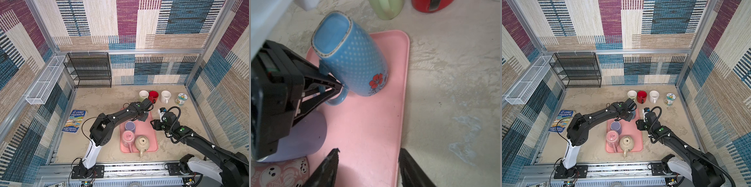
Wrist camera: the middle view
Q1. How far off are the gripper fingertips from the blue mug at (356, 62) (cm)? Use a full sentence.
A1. The blue mug at (356, 62) lies roughly 9 cm from the fingertips.

